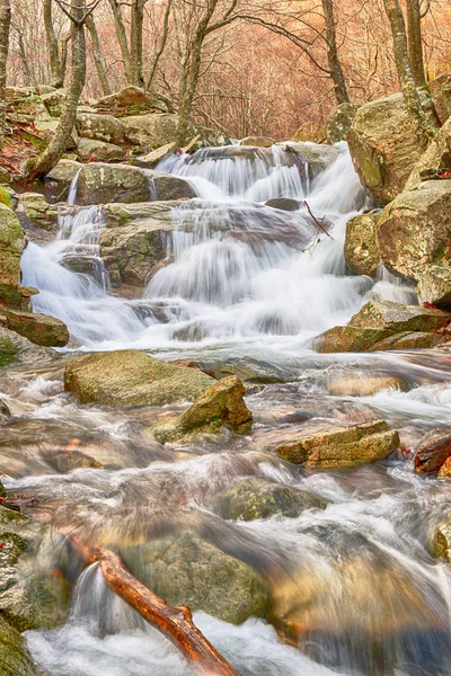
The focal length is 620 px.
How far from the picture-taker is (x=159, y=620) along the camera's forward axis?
2303mm

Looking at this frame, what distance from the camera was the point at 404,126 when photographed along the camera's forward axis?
10867mm

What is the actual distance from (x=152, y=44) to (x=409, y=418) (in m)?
30.1

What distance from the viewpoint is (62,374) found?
6480mm

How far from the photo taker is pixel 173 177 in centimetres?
1395

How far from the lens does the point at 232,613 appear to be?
105 inches

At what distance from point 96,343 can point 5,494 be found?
5.58 meters

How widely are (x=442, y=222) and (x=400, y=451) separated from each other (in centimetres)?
509

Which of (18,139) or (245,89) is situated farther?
(245,89)

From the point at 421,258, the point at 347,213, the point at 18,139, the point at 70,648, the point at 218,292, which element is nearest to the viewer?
the point at 70,648

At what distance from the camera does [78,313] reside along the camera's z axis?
9.59 m

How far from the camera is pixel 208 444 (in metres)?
4.57

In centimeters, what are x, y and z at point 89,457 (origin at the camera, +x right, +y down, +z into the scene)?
(-93, 82, 422)

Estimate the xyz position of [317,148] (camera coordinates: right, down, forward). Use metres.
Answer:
(2.42, -5.01, 16.33)

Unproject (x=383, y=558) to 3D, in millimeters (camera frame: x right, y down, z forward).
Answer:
(803, 1118, 3139)

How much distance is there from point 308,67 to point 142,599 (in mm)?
26238

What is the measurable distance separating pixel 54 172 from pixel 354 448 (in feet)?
37.3

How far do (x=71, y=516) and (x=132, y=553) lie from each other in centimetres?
49

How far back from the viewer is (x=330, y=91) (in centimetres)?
2302

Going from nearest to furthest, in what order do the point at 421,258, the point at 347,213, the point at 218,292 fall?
the point at 421,258 → the point at 218,292 → the point at 347,213

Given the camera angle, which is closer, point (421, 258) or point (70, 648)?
point (70, 648)

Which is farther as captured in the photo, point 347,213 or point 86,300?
point 347,213

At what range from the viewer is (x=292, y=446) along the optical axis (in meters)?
4.30
